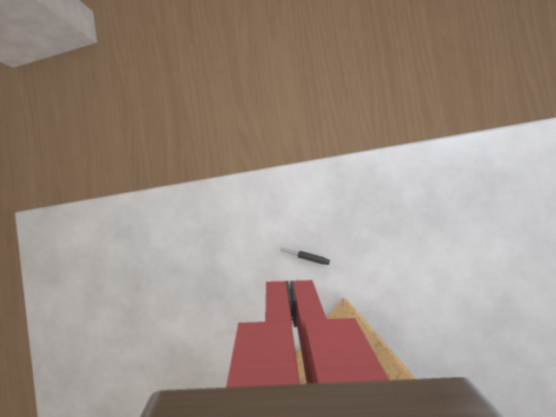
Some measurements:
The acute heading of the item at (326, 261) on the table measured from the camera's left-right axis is 14 degrees.
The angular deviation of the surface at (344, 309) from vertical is 45 degrees.
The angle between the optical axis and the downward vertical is 11 degrees.
